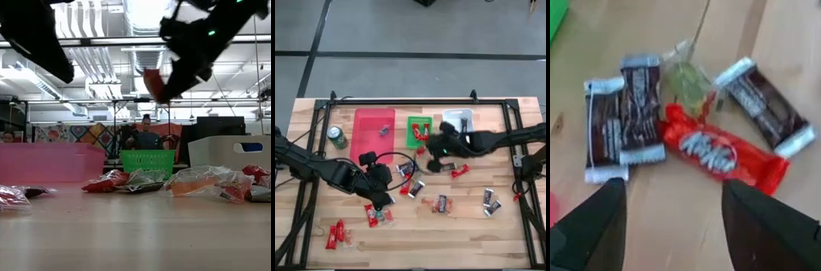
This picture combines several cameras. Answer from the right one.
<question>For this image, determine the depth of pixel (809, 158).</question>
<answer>25.5cm.</answer>
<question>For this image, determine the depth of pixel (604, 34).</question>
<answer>30.4cm.</answer>
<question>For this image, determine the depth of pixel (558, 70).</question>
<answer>29.8cm.</answer>
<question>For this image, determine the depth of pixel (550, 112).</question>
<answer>28.5cm.</answer>
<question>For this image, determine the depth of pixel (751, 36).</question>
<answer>29.0cm.</answer>
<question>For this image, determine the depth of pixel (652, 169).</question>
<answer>26.2cm.</answer>
